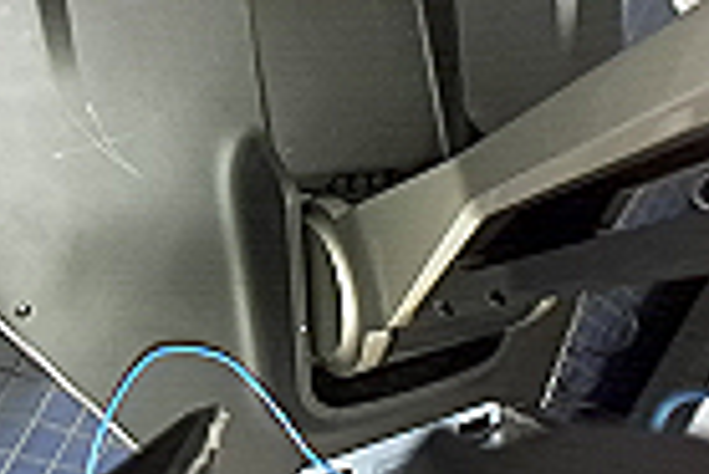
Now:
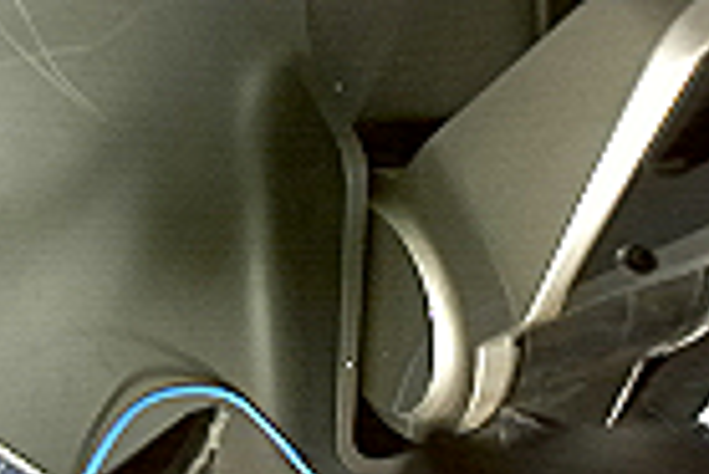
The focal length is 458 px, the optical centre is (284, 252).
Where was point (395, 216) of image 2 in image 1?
[319, 227]
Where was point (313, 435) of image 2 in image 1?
[285, 393]
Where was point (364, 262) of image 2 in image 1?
[305, 259]
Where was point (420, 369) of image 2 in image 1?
[342, 324]
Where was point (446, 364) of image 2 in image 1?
[354, 316]
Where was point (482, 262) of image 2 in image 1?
[367, 248]
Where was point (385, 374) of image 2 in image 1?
[324, 335]
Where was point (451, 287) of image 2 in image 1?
[353, 267]
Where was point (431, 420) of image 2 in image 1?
[350, 357]
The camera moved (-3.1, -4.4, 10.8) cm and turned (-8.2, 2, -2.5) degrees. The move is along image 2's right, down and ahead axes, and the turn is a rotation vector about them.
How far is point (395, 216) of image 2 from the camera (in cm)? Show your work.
Match in image 1: (319, 227)
Lens distortion: small
Without the rotation = (319, 227) rotated by (8.2, -2, 2.5) degrees = (306, 162)
Parallax in x = 306 − 395 = -89 px
Pixels from centre = 306 − 284 = 22 px
Depth = (focal length × move right − pixels from centre × move ahead) ÷ parallax = (458 × (-3.1) − 22 × 10.8) ÷ (-89) = (-1419.8 − 237.6) ÷ (-89) = -1657.4 ÷ (-89) = 18.6 cm
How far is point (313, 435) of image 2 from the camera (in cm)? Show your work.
Match in image 1: (285, 393)
Lens distortion: small
Without the rotation = (285, 393) rotated by (8.2, -2, 2.5) degrees = (265, 323)
Parallax in y = 323 − 435 = -112 px
Pixels from centre = 323 − 252 = 71 px
Depth = (focal length × move down − pixels from centre × move ahead) ÷ parallax = (458 × (-4.4) − 71 × 10.8) ÷ (-112) = (-2015.2 − 766.8) ÷ (-112) = -2782 ÷ (-112) = 24.8 cm
